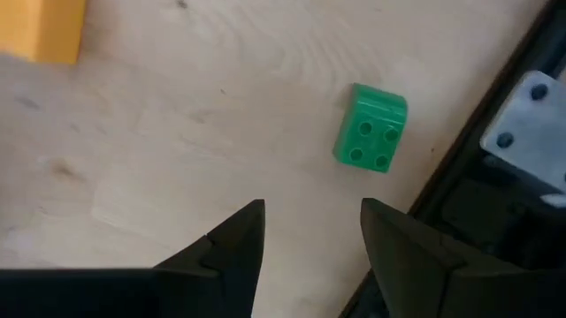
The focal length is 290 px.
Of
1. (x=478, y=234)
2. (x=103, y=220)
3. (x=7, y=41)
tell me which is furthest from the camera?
(x=103, y=220)

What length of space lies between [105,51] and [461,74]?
21.8 cm

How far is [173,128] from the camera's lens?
7.10 inches

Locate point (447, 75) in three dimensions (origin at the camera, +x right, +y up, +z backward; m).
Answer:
(0.104, 0.055, -0.181)

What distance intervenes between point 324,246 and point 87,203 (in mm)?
168

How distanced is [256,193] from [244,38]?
0.326ft

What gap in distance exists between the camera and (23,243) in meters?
0.197

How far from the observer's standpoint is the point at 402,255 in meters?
0.074

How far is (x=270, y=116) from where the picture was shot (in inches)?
7.15

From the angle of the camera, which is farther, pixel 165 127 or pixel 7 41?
pixel 165 127

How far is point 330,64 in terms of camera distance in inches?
6.87

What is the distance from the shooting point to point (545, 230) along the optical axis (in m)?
0.140

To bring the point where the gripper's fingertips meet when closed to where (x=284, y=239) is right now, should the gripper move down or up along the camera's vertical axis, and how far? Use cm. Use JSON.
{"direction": "down", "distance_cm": 3.9}

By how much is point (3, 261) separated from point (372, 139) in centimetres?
26.6

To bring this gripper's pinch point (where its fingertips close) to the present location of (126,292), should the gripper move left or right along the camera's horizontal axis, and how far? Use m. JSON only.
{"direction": "left", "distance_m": 0.030}

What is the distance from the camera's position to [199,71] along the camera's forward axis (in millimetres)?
171

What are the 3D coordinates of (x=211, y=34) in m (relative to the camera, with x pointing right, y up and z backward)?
(-0.042, 0.075, -0.166)

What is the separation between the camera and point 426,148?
194 millimetres

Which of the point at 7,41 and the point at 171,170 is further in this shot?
the point at 171,170

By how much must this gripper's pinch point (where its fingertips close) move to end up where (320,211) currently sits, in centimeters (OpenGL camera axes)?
(1.5, -1.7, -9.4)

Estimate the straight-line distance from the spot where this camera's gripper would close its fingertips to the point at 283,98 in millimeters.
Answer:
91

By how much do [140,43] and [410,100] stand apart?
169mm

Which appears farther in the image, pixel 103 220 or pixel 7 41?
pixel 103 220

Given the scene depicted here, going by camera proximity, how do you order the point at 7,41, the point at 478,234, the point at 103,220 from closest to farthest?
the point at 7,41 → the point at 478,234 → the point at 103,220

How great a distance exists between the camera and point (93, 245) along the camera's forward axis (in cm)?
20.1

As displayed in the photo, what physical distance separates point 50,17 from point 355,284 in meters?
0.254

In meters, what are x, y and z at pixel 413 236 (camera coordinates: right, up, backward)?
(0.033, -0.019, -0.072)
